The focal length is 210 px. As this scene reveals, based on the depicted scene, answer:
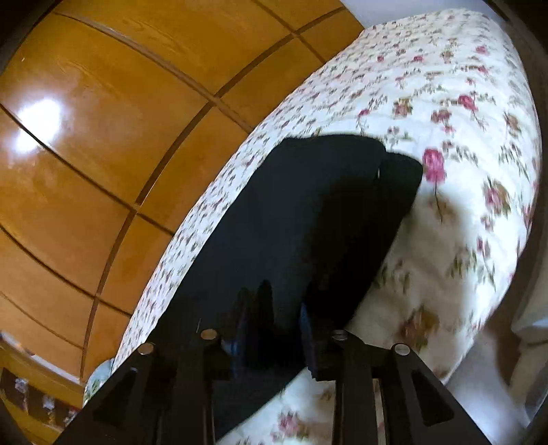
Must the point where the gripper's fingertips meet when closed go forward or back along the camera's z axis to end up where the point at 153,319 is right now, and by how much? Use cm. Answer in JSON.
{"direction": "forward", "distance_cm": 27.6}

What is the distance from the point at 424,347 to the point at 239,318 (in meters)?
0.093

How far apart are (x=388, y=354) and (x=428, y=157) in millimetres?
141

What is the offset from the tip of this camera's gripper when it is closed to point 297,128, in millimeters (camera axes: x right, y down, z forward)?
(44, -228, 202)

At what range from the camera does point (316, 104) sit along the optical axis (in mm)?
335

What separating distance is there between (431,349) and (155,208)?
63.6 cm

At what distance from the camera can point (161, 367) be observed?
0.200 ft

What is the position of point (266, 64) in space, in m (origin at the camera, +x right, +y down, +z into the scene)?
(-0.016, -0.520, 0.473)

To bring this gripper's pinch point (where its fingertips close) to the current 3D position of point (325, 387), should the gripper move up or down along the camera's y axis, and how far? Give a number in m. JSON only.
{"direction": "down", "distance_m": 0.050}

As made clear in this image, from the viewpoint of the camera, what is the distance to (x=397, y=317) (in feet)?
0.306

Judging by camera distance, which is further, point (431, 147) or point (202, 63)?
point (202, 63)

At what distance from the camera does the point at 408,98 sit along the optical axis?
16.4cm

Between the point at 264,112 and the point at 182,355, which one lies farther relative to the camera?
the point at 264,112

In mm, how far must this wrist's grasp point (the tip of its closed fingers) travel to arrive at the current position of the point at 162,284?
432

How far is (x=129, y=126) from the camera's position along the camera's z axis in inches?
16.11

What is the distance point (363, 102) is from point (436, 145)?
0.532 ft

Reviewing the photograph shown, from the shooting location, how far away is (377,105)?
0.199 meters

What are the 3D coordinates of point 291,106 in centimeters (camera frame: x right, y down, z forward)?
(4.8, -31.0, 42.9)

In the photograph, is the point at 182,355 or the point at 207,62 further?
the point at 207,62

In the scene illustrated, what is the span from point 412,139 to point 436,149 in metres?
0.030

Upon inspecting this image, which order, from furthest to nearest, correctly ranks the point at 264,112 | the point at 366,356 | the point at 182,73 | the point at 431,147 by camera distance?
the point at 264,112
the point at 182,73
the point at 431,147
the point at 366,356

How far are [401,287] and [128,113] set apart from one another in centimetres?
64.9

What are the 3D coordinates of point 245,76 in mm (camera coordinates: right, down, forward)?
(-75, -464, 472)

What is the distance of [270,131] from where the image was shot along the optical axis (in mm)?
424

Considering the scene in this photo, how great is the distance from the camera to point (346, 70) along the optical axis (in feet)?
1.134

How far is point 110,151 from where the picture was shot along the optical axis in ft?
1.355

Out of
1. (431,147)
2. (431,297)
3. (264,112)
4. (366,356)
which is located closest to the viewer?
(366,356)
